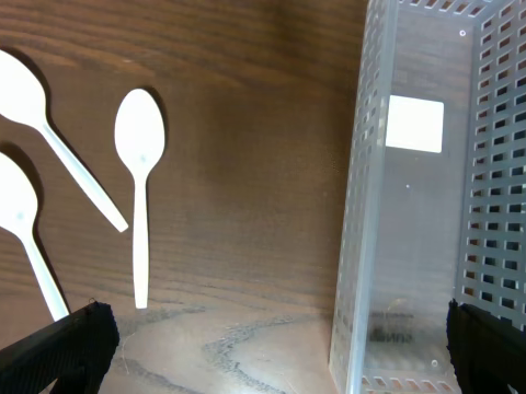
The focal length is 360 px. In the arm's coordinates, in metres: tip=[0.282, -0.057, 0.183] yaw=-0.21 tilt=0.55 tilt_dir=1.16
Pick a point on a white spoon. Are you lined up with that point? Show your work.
White spoon: at (139, 132)
Going straight down, the gripper lands at: (245, 258)
Offset right in the image ≈ -0.085 m
Offset up in the image ≈ 0.098 m
Image right, in the arm's axes = (cos(yaw), sin(yaw)) = (cos(-0.21), sin(-0.21)) = (0.978, -0.208)
Image up, in the arm's axes = (-sin(yaw), cos(yaw)) = (0.208, 0.978)
Move = offset right × image right + offset up × image up = -0.085 × (0.978, -0.208) + 0.098 × (0.208, 0.978) = (-0.063, 0.114) m
Goal = tip + move = (0.282, -0.057) + (-0.063, 0.114) = (0.219, 0.057) m
Distance to move = √((-0.063)² + 0.114²) = 0.130 m
Lined up (within 0.02 m)? 0.130 ≥ 0.02, so no
